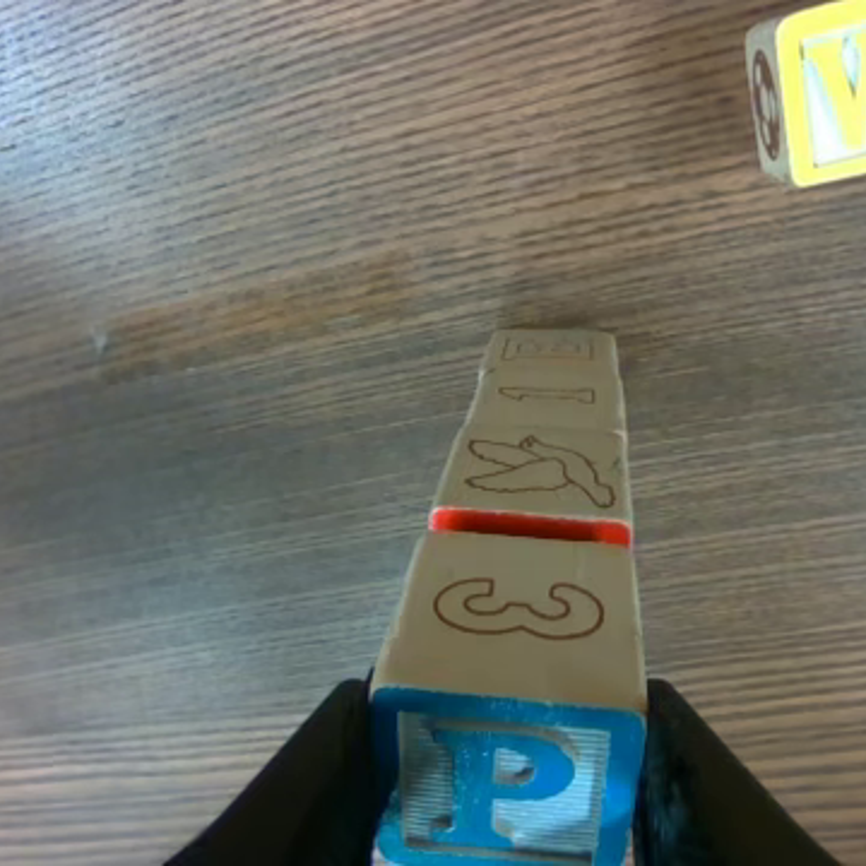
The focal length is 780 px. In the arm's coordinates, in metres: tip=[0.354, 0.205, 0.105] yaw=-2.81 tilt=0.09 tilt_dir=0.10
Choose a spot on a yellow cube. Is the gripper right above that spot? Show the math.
Yellow cube: at (847, 61)
Going straight down, the gripper lands at: (505, 717)
Gap right in the image: about 0.054 m
Gap up in the image: about 0.076 m
Image right, in the arm's axes = (cos(yaw), sin(yaw)) = (cos(-2.81), sin(-2.81)) = (-0.946, -0.326)
Image up, in the arm's axes = (-sin(yaw), cos(yaw)) = (0.326, -0.946)
Move = gap right * image right + gap up * image up = 0.054 * (-0.946, -0.326) + 0.076 * (0.326, -0.946) = (-0.026, -0.089) m
New position = tip + move = (0.354, 0.205) + (-0.026, -0.089) = (0.328, 0.116) m
Length of the move = sqrt((-0.026)^2 + (-0.089)^2) = 0.093 m
Lined up (within 0.02 m)? 0.093 >= 0.02, so no
